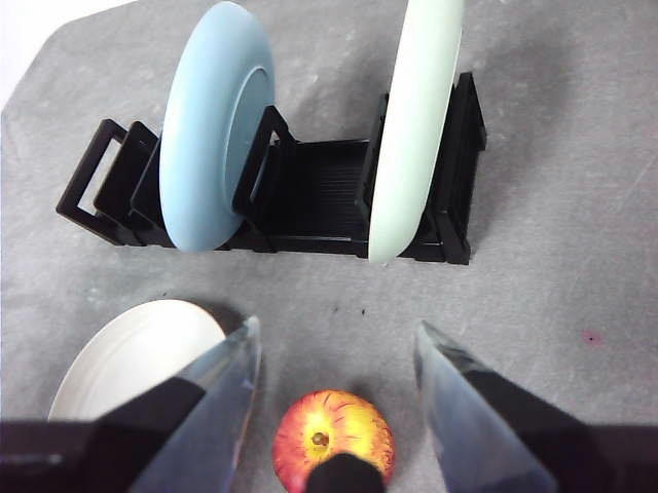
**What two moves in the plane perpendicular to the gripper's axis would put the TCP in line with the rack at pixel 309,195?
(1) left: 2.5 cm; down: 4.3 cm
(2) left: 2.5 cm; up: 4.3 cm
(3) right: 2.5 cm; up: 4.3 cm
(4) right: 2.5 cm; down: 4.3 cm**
(1)

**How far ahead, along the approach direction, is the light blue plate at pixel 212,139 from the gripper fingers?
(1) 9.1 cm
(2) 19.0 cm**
(2)

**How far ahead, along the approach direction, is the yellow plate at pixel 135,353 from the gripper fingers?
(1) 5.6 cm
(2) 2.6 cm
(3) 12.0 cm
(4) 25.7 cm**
(4)

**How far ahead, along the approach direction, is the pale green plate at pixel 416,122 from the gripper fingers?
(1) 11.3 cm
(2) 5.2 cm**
(1)

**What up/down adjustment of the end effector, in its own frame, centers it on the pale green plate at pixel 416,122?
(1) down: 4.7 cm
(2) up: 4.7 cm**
(2)

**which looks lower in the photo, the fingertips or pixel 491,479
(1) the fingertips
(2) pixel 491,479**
(2)

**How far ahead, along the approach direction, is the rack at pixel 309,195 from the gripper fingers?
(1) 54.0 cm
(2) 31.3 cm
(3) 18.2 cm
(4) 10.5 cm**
(2)

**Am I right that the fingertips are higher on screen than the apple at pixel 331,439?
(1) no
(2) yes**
(2)

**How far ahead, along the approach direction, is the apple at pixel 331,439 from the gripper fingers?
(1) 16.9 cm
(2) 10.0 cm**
(2)

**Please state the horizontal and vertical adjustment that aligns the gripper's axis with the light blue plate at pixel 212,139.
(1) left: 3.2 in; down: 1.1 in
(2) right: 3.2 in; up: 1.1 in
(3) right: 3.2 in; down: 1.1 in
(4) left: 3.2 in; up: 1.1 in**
(4)

